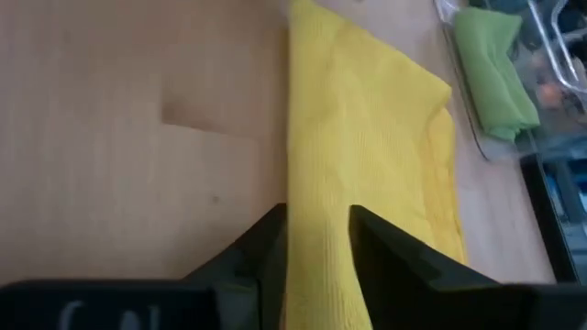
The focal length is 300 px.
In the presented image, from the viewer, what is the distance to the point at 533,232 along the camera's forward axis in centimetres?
37.5

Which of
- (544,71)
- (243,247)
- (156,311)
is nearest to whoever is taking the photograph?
(156,311)

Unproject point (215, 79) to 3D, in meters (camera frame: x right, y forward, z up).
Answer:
(-0.036, 0.137, 0.039)

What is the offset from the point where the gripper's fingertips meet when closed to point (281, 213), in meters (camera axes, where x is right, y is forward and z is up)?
(-0.014, -0.018, 0.004)

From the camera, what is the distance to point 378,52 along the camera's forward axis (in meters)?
0.19

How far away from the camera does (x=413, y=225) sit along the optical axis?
0.595 ft

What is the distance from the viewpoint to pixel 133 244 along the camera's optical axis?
0.10 m

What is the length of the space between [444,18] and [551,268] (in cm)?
34.8

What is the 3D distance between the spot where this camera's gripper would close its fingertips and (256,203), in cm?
3.6

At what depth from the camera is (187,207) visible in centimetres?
11.4

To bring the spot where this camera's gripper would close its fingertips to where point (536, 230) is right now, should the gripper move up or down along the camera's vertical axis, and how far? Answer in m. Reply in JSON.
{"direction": "down", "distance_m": 0.067}

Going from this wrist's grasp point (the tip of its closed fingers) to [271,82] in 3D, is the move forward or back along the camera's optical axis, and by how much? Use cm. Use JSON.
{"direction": "forward", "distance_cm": 4.9}

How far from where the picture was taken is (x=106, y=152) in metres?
0.10

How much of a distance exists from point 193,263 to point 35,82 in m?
0.08

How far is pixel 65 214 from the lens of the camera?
0.09m

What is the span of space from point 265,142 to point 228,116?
0.02m

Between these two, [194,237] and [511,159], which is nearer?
[194,237]

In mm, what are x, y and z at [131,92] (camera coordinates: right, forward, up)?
(-61, 112, 27)

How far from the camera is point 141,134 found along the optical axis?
110 mm

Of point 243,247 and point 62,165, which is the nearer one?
point 243,247

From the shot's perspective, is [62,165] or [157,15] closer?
[62,165]

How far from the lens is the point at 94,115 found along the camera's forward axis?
10.2cm

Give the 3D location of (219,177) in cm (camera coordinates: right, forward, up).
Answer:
(-3.1, 12.5, -0.5)

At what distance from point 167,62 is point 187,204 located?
0.198 ft

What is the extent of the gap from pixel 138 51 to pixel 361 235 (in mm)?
109

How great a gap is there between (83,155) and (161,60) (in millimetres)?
50

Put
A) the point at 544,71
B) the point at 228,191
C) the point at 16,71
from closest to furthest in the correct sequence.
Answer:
the point at 16,71
the point at 228,191
the point at 544,71
